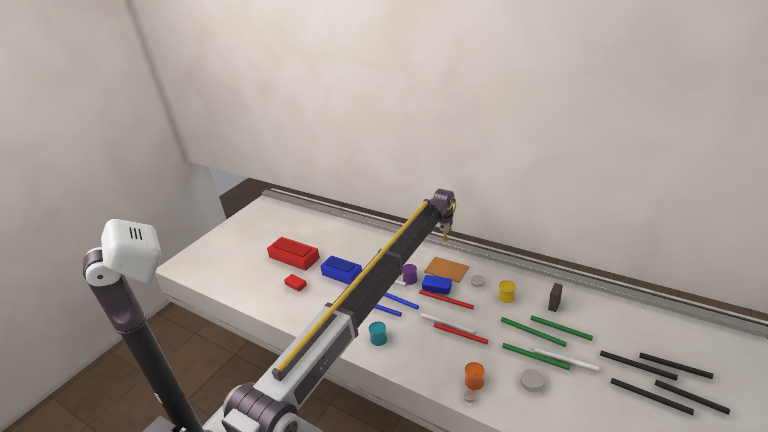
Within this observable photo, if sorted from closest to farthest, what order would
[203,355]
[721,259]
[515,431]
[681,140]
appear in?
[515,431] < [681,140] < [721,259] < [203,355]

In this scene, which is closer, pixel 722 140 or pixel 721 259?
pixel 722 140

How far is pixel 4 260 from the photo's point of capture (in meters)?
2.36

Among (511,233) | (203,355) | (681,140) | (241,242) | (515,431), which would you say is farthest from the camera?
(203,355)

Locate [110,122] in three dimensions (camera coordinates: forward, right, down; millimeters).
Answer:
(2648, -1528, -522)

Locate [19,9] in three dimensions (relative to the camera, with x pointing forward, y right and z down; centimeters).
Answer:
(218.3, -167.8, -95.1)

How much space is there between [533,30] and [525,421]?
4.027 feet

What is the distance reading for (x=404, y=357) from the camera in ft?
5.34

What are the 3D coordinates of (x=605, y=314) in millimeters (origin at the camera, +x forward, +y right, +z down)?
(1701, 795, 353)

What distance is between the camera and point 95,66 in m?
2.52

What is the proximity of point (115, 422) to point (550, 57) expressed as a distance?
2.72 meters

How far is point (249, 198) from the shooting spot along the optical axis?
14.276 feet

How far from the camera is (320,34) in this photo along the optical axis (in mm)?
2022

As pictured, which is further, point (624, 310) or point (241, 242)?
point (241, 242)

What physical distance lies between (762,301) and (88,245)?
316.9 centimetres

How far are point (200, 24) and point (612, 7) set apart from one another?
190.4cm

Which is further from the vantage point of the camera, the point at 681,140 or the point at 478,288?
the point at 478,288

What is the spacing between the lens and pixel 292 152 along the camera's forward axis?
99.20 inches

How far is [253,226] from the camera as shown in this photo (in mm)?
2399

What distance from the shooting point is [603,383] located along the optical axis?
1.47 meters

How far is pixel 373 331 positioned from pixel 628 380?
2.708 feet

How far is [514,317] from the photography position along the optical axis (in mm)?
1731

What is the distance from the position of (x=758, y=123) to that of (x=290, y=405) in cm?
150.2
